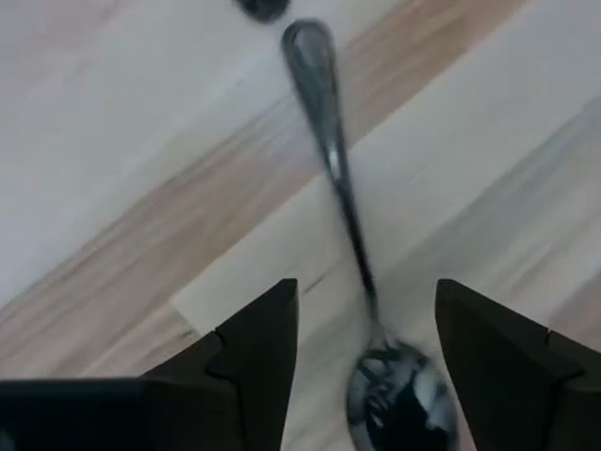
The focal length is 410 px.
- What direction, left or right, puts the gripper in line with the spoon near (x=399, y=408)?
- right
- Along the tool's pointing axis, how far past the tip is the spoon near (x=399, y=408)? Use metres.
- 0.022 m
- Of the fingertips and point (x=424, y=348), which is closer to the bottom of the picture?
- point (x=424, y=348)
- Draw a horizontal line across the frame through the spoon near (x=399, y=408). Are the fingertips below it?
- no
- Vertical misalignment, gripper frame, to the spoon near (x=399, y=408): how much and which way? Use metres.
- down 0.058 m
